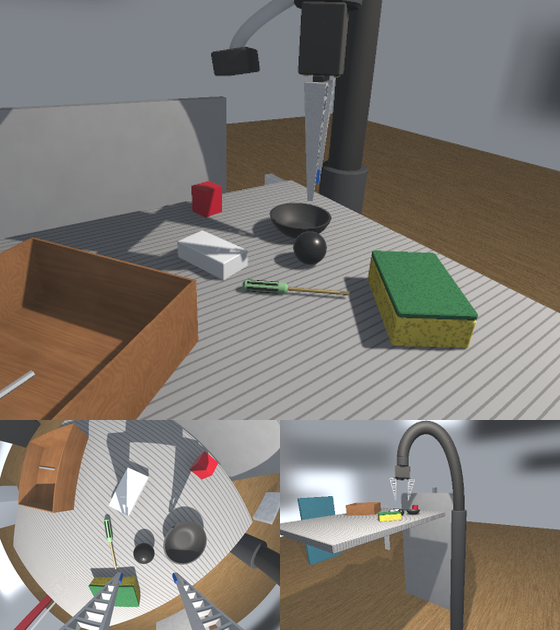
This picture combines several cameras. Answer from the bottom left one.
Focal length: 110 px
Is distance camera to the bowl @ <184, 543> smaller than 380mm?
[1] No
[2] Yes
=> 2
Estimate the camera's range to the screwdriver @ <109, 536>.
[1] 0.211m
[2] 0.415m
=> 1
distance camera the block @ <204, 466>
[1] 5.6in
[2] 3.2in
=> 1
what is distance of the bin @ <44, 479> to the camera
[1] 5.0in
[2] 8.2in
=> 2
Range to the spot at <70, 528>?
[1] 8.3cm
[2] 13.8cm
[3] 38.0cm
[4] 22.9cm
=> 4
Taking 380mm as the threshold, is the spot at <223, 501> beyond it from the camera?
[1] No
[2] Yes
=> 1
